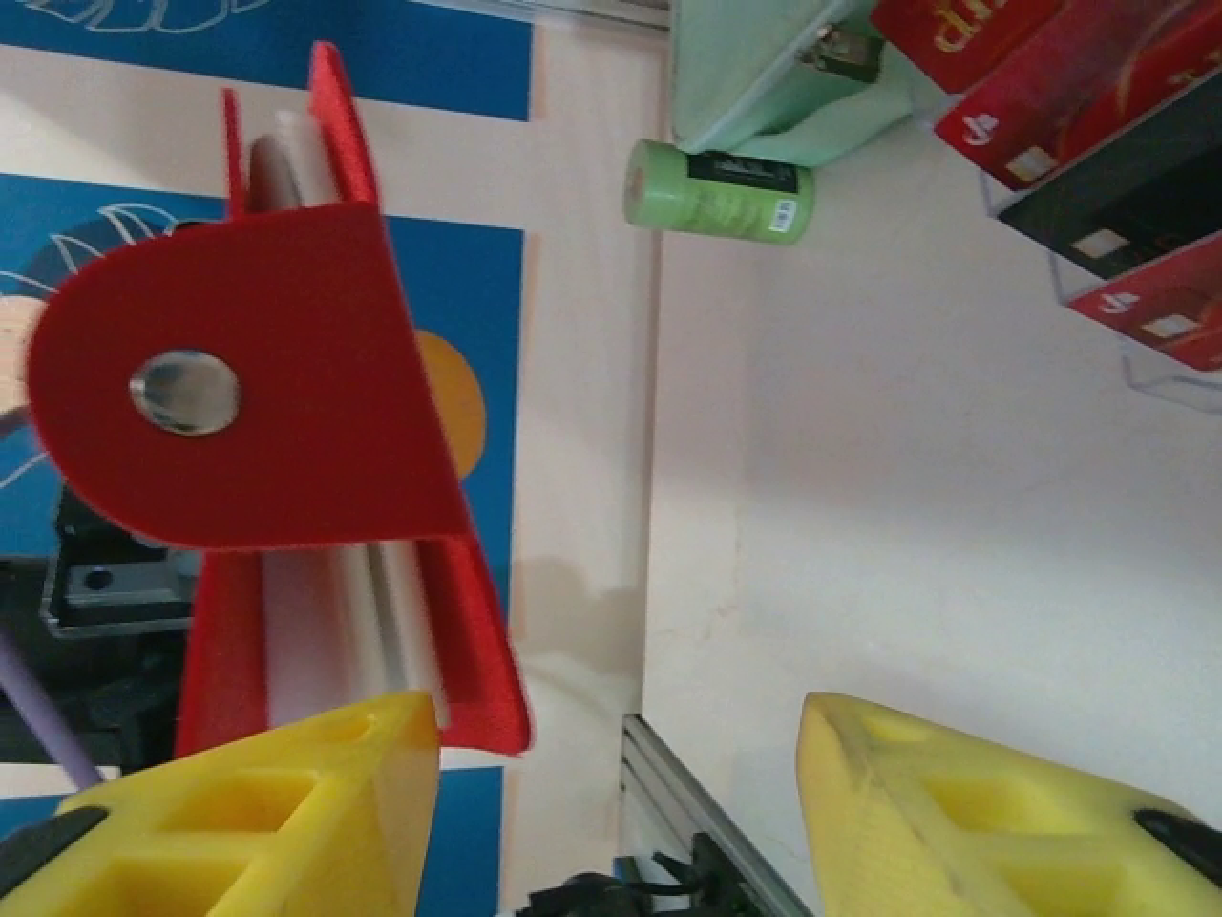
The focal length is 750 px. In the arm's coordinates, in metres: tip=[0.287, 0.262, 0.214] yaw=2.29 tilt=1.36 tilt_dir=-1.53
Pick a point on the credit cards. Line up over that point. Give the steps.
Credit cards: at (1070, 115)
Spot straight below the gripper: right of the image
Error right in the image ≈ -0.035 m
Error up in the image ≈ 0.137 m
Image right, in the arm's axes = (cos(yaw), sin(yaw)) = (cos(2.29), sin(2.29)) = (-0.659, 0.752)
Image up, in the arm's axes = (-sin(yaw), cos(yaw)) = (-0.752, -0.659)
Move = error right × image right + error up × image up = -0.035 × (-0.659, 0.752) + 0.137 × (-0.752, -0.659) = (-0.080, -0.117) m
New position = tip + move = (0.287, 0.262) + (-0.080, -0.117) = (0.207, 0.145) m
Distance to move = √((-0.080)² + (-0.117)²) = 0.142 m
Lined up already (within 0.02 m)? 0.142 ≥ 0.02, so no
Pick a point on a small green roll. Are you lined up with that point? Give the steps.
Small green roll: at (722, 191)
Spot straight below the gripper: right of the image
Error right in the image ≈ -0.272 m
Error up in the image ≈ 0.254 m
Image right, in the arm's axes = (cos(yaw), sin(yaw)) = (cos(2.29), sin(2.29)) = (-0.659, 0.752)
Image up, in the arm's axes = (-sin(yaw), cos(yaw)) = (-0.752, -0.659)
Move = error right × image right + error up × image up = -0.272 × (-0.659, 0.752) + 0.254 × (-0.752, -0.659) = (-0.012, -0.372) m
New position = tip + move = (0.287, 0.262) + (-0.012, -0.372) = (0.275, -0.110) m
Distance to move = √((-0.012)² + (-0.372)²) = 0.372 m
Lined up (within 0.02 m)? 0.372 ≥ 0.02, so no
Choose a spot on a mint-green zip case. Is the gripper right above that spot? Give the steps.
Mint-green zip case: at (764, 77)
Spot straight below the gripper: right of the image
Error right in the image ≈ -0.165 m
Error up in the image ≈ 0.243 m
Image right, in the arm's axes = (cos(yaw), sin(yaw)) = (cos(2.29), sin(2.29)) = (-0.659, 0.752)
Image up, in the arm's axes = (-sin(yaw), cos(yaw)) = (-0.752, -0.659)
Move = error right × image right + error up × image up = -0.165 × (-0.659, 0.752) + 0.243 × (-0.752, -0.659) = (-0.074, -0.284) m
New position = tip + move = (0.287, 0.262) + (-0.074, -0.284) = (0.213, -0.022) m
Distance to move = √((-0.074)² + (-0.284)²) = 0.293 m
Lined up (within 0.02 m)? 0.293 ≥ 0.02, so no
